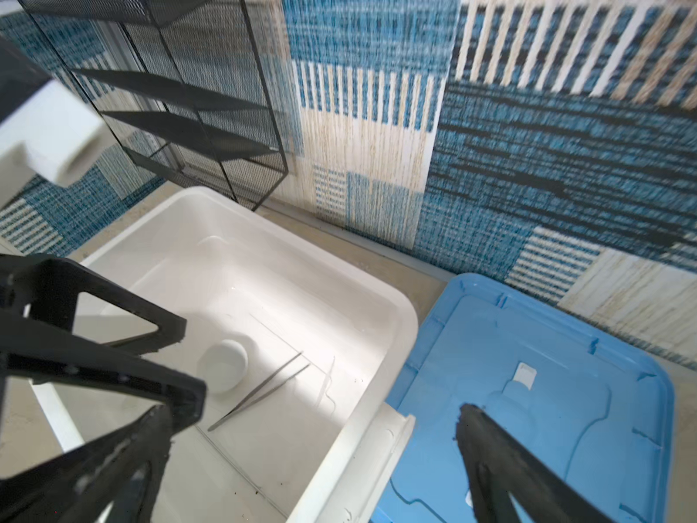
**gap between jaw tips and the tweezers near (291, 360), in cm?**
31.6cm

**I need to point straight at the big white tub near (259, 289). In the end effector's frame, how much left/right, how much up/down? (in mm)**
72mm to the left / 132mm down

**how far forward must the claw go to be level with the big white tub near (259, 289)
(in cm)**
28.4cm

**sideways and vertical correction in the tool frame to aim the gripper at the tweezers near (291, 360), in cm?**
2.8cm to the left / 20.8cm down

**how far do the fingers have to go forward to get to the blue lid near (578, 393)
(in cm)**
16.8cm

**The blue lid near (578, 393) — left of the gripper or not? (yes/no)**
no

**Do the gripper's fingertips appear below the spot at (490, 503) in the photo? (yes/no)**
no

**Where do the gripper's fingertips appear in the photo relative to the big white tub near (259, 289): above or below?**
below

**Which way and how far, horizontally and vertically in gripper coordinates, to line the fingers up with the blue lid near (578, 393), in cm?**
30.3cm to the right / 19.1cm down

